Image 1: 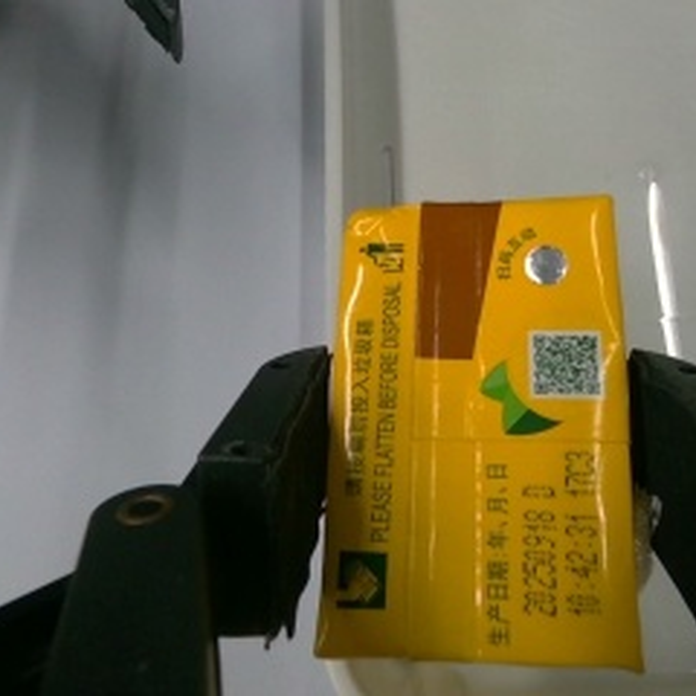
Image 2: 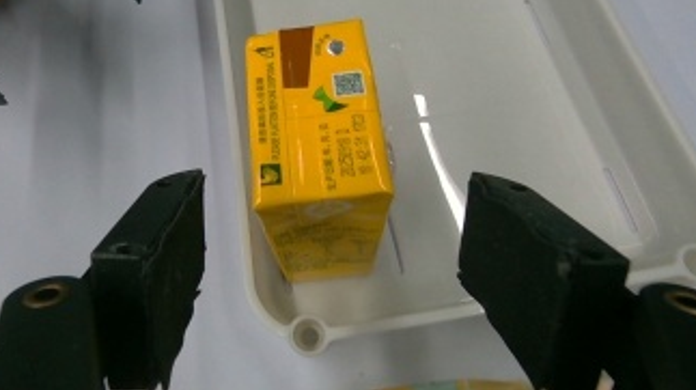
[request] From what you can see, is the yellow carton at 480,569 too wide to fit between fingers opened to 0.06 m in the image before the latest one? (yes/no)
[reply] no
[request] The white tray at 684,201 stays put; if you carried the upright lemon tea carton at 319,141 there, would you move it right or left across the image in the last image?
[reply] right
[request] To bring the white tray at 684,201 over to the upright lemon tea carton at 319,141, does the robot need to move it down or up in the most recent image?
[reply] up
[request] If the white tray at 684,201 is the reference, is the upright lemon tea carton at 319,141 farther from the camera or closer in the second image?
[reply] closer
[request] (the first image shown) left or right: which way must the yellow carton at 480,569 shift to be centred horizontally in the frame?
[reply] left
